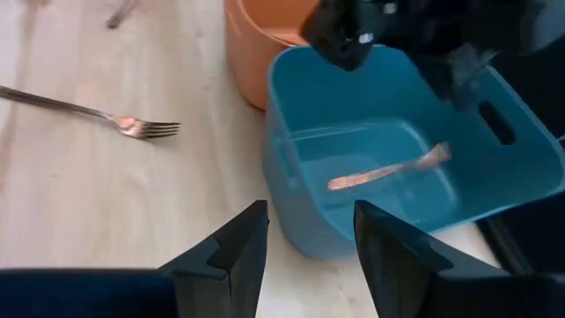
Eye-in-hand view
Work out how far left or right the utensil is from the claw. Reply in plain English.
That's 12.1cm to the right.
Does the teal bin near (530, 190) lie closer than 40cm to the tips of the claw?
yep
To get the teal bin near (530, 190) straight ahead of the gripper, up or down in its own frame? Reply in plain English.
The gripper should go down.
